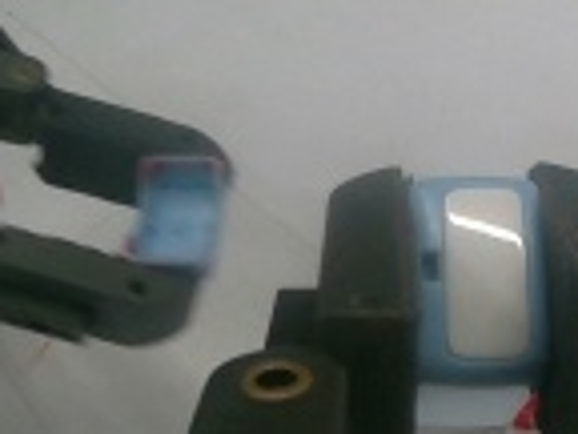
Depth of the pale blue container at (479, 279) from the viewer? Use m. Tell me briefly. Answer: The camera is separated from the pale blue container at (479, 279) by 0.089 m.
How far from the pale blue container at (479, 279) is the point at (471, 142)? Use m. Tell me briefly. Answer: Straight-line distance, the point at (471, 142) to the pale blue container at (479, 279): 0.208 m.
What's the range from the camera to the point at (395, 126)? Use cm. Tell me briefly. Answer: In this image, the depth of the point at (395, 126) is roughly 30.9 cm.
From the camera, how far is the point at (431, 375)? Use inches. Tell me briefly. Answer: The point at (431, 375) lies at roughly 3.4 in from the camera.
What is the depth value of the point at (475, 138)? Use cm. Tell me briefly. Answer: The estimated depth of the point at (475, 138) from the camera is 29.2 cm.
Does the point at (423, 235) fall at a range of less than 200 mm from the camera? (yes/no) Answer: yes
